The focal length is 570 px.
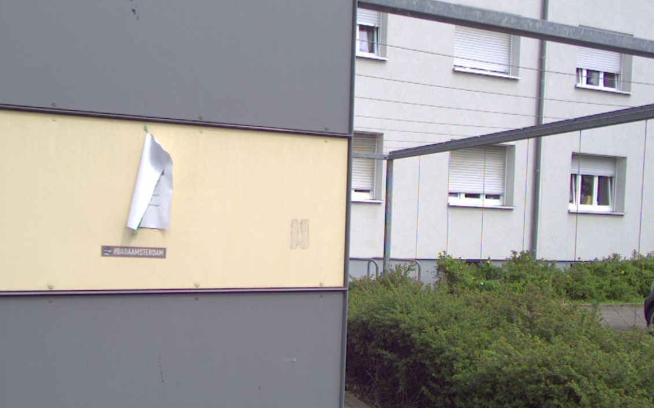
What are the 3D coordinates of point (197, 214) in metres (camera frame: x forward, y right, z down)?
(1.85, -0.43, 0.03)

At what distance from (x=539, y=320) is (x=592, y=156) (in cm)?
1186

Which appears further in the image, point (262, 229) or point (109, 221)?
point (262, 229)

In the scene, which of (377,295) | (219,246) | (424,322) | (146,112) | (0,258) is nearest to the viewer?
(0,258)

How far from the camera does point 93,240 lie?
169 centimetres

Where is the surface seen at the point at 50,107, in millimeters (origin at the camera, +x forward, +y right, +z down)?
(1628, -831, -281)

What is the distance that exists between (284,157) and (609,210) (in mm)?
14543

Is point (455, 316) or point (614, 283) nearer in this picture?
point (455, 316)

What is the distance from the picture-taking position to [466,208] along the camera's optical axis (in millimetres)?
12906

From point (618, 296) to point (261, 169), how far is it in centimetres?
1202

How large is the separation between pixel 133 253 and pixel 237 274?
0.36 meters

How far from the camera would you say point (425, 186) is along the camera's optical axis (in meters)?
12.4

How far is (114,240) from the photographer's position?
171 cm

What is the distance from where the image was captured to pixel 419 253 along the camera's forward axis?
40.8ft

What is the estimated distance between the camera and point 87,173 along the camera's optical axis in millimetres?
1657

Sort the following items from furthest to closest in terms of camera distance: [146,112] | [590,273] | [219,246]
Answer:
[590,273]
[219,246]
[146,112]

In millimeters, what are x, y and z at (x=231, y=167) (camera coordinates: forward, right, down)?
(1953, -336, -123)

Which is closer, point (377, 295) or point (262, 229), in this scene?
point (262, 229)

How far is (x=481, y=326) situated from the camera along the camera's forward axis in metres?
4.82

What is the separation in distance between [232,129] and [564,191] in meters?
13.7

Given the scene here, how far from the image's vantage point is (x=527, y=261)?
12428 millimetres

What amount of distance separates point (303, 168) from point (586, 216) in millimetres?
13911

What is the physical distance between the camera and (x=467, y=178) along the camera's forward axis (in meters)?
13.3
